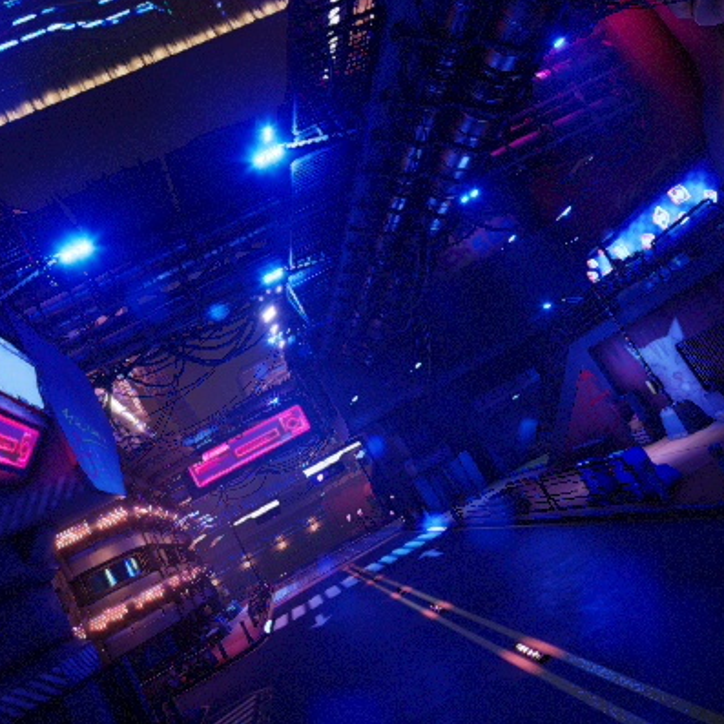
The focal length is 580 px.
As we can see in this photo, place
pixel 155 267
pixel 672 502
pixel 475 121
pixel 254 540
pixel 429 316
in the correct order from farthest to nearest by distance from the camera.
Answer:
pixel 254 540 > pixel 429 316 > pixel 155 267 > pixel 475 121 > pixel 672 502

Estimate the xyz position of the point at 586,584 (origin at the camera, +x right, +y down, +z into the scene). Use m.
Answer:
(4.45, 4.52, 11.88)

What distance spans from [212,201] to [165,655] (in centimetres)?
2384

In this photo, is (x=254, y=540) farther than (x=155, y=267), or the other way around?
(x=254, y=540)

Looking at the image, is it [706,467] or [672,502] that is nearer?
[672,502]

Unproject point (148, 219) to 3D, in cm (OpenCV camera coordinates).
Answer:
(-985, -642, 2645)

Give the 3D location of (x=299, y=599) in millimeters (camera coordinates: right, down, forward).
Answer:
(-3864, 14567, 34469)

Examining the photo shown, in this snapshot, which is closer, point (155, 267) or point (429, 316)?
point (155, 267)

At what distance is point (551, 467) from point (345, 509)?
50.9 meters

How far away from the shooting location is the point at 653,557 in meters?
11.5

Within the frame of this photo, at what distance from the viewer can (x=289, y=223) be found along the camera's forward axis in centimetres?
2823

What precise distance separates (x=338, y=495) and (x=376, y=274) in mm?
57509

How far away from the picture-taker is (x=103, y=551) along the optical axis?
29.8 m

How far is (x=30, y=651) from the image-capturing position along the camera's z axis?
1519 cm

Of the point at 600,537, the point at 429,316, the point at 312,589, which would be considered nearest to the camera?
the point at 600,537

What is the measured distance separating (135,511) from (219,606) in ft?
60.3

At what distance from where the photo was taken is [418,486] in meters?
37.0

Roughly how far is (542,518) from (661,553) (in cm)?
804

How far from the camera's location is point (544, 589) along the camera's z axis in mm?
12857

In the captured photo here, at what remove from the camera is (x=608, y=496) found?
17.1m

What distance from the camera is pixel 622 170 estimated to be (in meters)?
37.0

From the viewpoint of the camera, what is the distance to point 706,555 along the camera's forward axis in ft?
33.9

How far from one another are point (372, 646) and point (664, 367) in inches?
545
